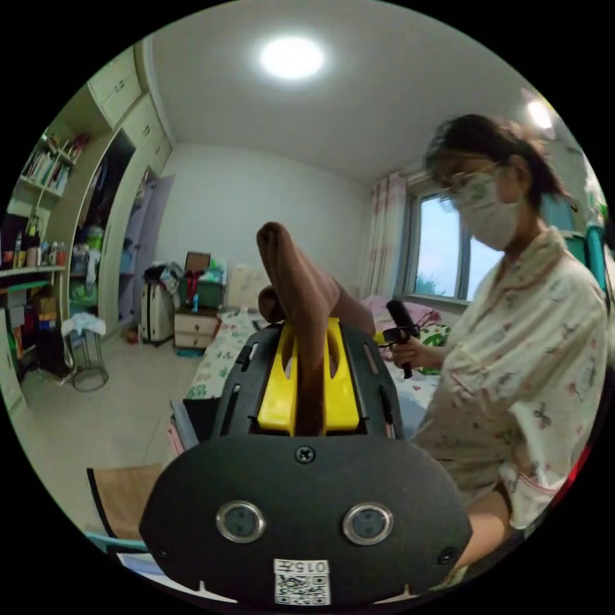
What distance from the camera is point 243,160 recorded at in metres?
2.809

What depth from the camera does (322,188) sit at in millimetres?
3538

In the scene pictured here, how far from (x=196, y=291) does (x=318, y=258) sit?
7.743 feet

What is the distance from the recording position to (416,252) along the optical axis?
124.44 inches

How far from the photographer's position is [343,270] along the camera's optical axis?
3950 mm

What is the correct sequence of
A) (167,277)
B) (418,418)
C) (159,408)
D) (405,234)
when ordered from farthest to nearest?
(405,234) > (167,277) > (159,408) > (418,418)

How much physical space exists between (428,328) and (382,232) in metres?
2.452

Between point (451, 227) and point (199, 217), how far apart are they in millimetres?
4616

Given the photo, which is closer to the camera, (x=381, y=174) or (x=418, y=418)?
(x=418, y=418)

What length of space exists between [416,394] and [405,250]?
3.121 meters

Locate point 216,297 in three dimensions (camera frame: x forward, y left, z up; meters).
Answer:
(2.731, 1.515, 0.261)

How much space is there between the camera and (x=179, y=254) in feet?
8.926

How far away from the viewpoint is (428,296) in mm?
2652

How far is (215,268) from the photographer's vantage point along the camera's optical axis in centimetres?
277.1

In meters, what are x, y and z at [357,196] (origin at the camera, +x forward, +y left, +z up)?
(3.869, -1.201, 2.909)

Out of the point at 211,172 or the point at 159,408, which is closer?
the point at 159,408

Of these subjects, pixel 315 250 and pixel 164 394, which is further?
pixel 315 250

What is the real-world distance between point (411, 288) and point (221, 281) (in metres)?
3.551

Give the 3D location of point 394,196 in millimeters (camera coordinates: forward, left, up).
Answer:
(3087, -1813, 2458)

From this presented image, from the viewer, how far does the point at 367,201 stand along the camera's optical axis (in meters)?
3.989

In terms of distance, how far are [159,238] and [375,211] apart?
15.045 ft

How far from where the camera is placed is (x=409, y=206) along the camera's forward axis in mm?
3162

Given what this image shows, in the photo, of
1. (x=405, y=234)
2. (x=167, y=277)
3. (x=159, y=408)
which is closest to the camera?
(x=159, y=408)
